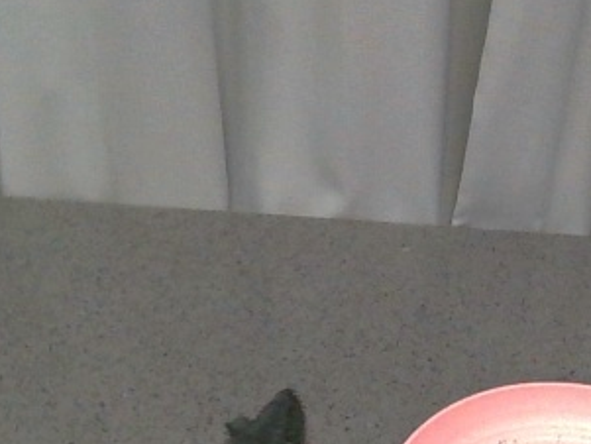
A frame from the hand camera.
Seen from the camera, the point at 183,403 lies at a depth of 0.50 meters.
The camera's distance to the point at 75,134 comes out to 0.70 meters.
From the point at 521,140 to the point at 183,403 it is 0.34 meters.
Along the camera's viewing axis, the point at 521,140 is 0.64 meters out.
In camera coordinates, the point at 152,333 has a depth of 0.57 meters.
